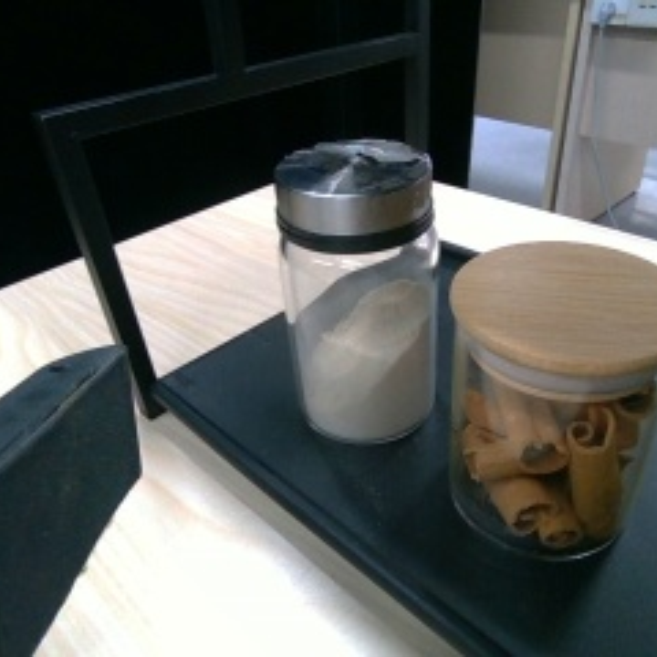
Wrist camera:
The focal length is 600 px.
3.6 inches: is the powder jar @ (357,291) wider than that? -> Nope
Sanity check: how long is the powder jar @ (357,291) really? Report lengths in inches. -> About 4.4 inches
Farther one, the powder jar @ (357,291) or the cinnamon jar @ (568,395)? -> The powder jar
